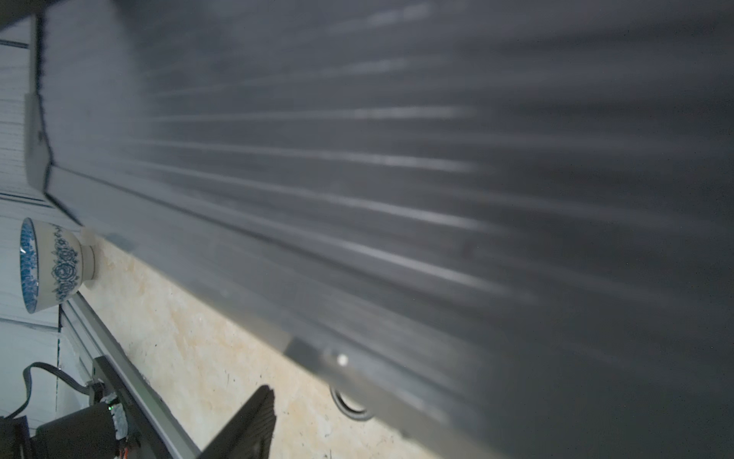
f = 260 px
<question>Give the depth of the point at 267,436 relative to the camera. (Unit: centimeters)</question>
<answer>8.4 centimeters</answer>
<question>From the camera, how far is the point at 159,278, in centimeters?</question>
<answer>26.1 centimeters</answer>
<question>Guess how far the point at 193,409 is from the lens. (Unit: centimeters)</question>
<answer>23.3 centimeters</answer>
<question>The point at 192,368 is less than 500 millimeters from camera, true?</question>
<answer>yes</answer>
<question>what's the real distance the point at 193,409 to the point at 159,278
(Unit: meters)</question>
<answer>0.122 meters</answer>
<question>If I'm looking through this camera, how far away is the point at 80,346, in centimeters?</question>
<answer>38.5 centimeters</answer>
